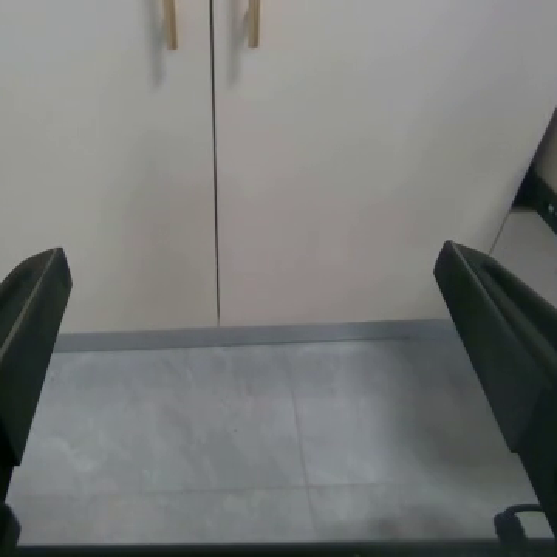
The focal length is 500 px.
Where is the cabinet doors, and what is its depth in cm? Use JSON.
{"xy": [220, 155], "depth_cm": 63.5}
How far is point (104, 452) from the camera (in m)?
0.84
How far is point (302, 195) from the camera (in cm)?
68.4
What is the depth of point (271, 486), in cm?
80.3
